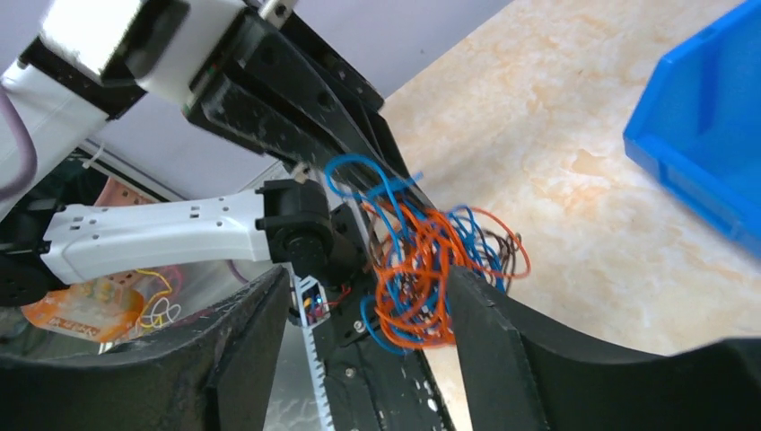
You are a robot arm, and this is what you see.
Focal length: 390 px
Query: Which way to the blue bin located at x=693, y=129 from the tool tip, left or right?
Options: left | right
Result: right
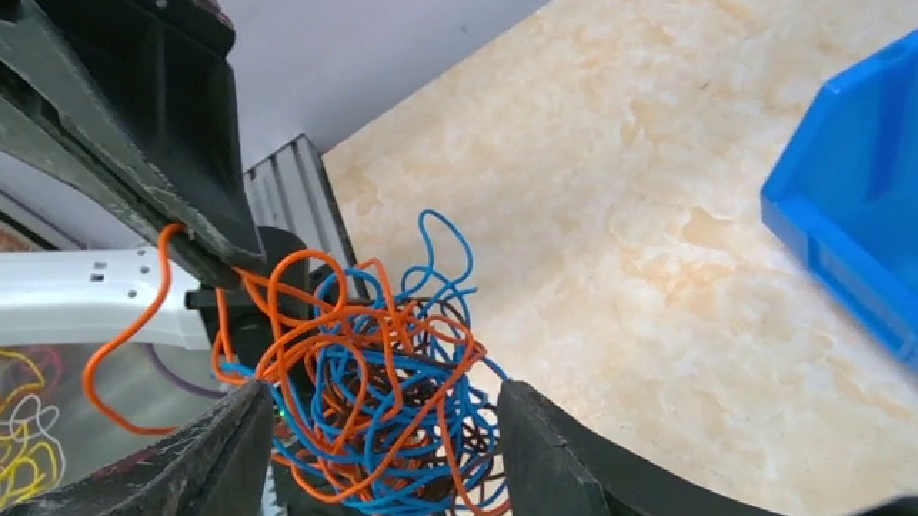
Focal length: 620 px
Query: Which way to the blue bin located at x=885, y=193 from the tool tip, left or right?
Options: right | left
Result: right
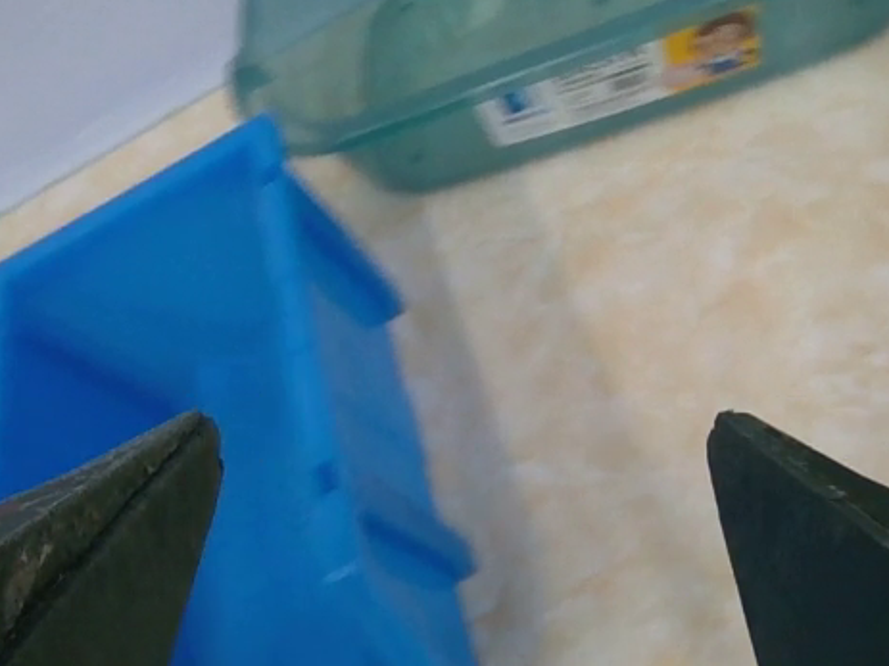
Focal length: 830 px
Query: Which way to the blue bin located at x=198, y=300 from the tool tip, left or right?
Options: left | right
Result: left
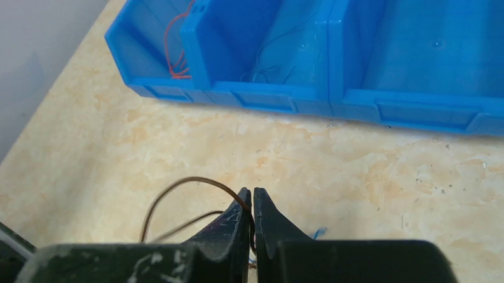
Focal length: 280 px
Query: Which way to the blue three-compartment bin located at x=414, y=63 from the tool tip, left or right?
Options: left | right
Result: right
